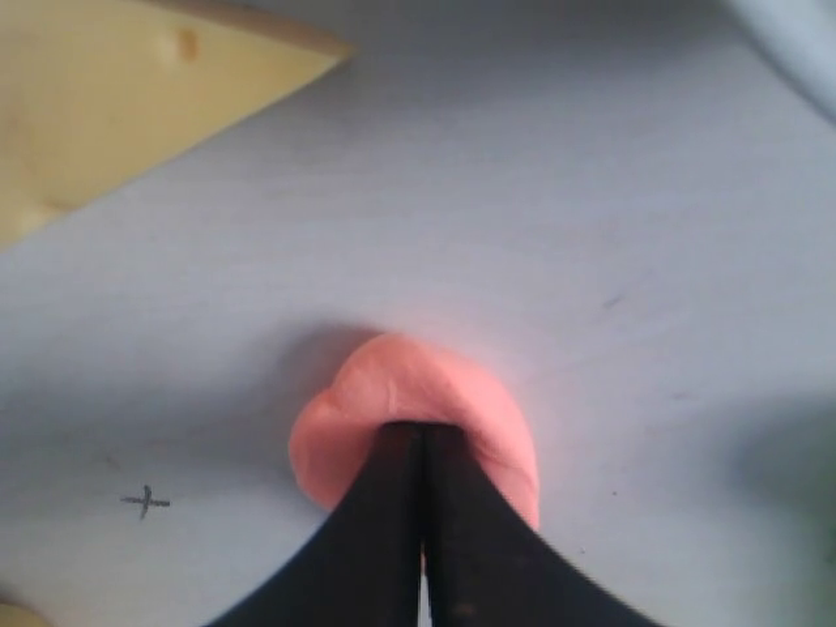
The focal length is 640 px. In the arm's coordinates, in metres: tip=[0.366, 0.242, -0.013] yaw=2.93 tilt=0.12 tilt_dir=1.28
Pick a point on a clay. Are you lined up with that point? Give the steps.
Clay: pixel (354, 426)
Spot straight below the gripper: (423, 422)
Offset right in the image ≈ -0.012 m
Offset up in the image ≈ 0.009 m
Image right, in the arm's axes = (cos(yaw), sin(yaw)) = (cos(2.93), sin(2.93)) = (-0.978, 0.210)
Image up, in the arm's axes = (-sin(yaw), cos(yaw)) = (-0.210, -0.978)
Move = offset right · image right + offset up · image up = -0.012 · (-0.978, 0.210) + 0.009 · (-0.210, -0.978) = (0.010, -0.011) m
Target = tip + move = (0.366, 0.242) + (0.010, -0.011) = (0.376, 0.231) m
Distance to move = √(0.010² + (-0.011)²) = 0.015 m
Lined up (within 0.02 m)? 0.015 < 0.02, so yes
